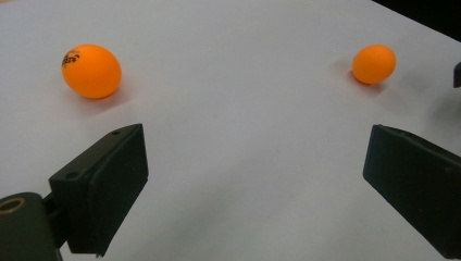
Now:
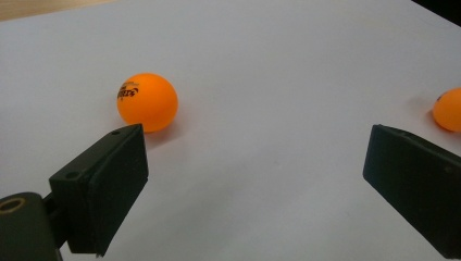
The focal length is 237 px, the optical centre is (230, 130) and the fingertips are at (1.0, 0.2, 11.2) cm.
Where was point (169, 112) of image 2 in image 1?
[113, 80]
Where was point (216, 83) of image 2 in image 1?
[161, 58]
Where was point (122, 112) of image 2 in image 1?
[67, 79]
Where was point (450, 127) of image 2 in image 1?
[368, 81]
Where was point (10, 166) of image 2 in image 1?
out of view
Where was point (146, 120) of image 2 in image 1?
[91, 86]
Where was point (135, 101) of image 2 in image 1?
[78, 67]
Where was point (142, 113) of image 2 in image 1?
[88, 80]
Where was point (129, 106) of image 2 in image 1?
[74, 73]
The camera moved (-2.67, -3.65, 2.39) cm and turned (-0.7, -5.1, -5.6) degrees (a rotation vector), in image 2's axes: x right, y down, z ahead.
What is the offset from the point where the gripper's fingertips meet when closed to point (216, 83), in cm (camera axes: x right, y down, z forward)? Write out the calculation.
Same point in image 1: (161, 58)
Lens distortion: small
Corrected for the turn = (161, 58) rotated by (0.7, 5.1, 5.6) degrees = (190, 51)
Parallax in y = 51 - 83 = -32 px
Pixels from centre = 51 - 130 = -79 px
Depth = (focal length × move down - pixels from centre × move ahead) / parallax = (237 × (-3.65) - (-79) × 2.39) / (-32) = (-865.05 - (-188.81)) / (-32) = -676.24 / (-32) = 21.1 cm
Right of the camera = (x - centre x) × depth / focal length = (216 - 230) × 21.1 / 237 = -1.2 cm
Down from the camera = (y - centre y) × depth / focal length = (83 - 130) × 21.1 / 237 = -4.2 cm
From the fingertips = (right, down, depth) - fingertips = (-1.2, -4.2, 21.1) - (1.0, 0.2, 11.2) = (-2.2, -4.4, 9.9) cm
If I closed now, would that point be between the fingertips? no
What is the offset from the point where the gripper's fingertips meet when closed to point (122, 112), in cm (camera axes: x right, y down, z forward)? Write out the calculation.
Same point in image 1: (67, 79)
Lens distortion: small
Corrected for the turn = (67, 79) rotated by (0.7, 5.1, 5.6) degrees = (101, 65)
Parallax in y = 65 - 112 = -47 px
Pixels from centre = 65 - 130 = -65 px
Depth = (focal length × move down - pixels from centre × move ahead) / parallax = (237 × (-3.65) - (-65) × 2.39) / (-47) = (-865.05 - (-155.35)) / (-47) = -709.7 / (-47) = 15.1 cm
Right of the camera = (x - centre x) × depth / focal length = (122 - 230) × 15.1 / 237 = -6.9 cm
Down from the camera = (y - centre y) × depth / focal length = (112 - 130) × 15.1 / 237 = -1.1 cm
From the fingertips = (right, down, depth) - fingertips = (-6.9, -1.1, 15.1) - (1.0, 0.2, 11.2) = (-7.9, -1.3, 3.9) cm
If I closed now, would that point be between the fingertips? no
